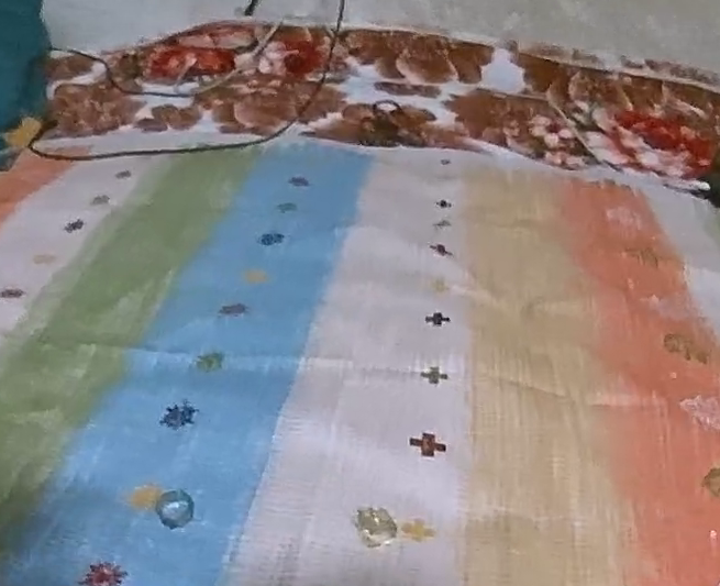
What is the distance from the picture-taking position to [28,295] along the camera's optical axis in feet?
1.604

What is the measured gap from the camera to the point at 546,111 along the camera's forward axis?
2.822ft

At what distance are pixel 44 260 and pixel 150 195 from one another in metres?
0.143

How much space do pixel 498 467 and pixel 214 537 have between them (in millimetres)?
153

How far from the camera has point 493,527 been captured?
314 mm

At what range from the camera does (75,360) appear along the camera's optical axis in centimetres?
42.0

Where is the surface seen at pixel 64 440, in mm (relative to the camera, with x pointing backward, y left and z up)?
(-353, 168, -80)

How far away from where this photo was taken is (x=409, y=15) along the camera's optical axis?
0.992m

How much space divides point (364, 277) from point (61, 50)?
864 millimetres

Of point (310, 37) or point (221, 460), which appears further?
point (310, 37)

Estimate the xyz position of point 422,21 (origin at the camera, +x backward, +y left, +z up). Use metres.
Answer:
(-0.993, -0.108, 0.425)

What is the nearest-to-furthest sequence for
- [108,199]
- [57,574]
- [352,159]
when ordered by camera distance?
[57,574], [108,199], [352,159]

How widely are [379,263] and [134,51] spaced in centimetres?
71.7

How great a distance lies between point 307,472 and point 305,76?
29.17 inches

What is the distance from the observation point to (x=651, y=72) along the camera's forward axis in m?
0.944

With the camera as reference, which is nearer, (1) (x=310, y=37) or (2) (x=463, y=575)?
(2) (x=463, y=575)

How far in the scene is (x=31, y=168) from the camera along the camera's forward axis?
0.737m

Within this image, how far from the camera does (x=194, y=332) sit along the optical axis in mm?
449

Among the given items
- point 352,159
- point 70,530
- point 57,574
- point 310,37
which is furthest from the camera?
point 310,37

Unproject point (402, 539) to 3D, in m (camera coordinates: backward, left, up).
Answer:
(-0.305, -0.022, -0.115)

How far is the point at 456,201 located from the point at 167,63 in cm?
57.6

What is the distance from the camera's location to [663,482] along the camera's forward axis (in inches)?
13.60
